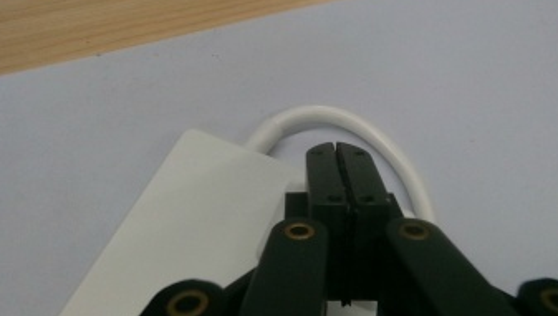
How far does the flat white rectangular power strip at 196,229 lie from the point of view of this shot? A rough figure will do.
11 cm
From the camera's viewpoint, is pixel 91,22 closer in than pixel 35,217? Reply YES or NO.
NO
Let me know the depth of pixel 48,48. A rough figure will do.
21 cm
